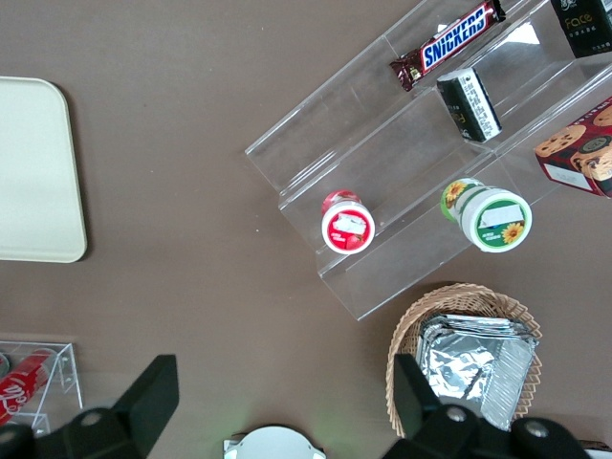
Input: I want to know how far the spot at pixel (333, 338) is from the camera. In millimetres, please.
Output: 619
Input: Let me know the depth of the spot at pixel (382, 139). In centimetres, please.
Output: 51.8
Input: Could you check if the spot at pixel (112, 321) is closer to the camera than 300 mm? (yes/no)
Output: no
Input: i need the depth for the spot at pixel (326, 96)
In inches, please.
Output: 19.8
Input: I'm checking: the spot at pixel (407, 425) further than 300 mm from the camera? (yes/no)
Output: no
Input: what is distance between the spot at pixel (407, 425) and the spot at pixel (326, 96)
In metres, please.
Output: 0.459
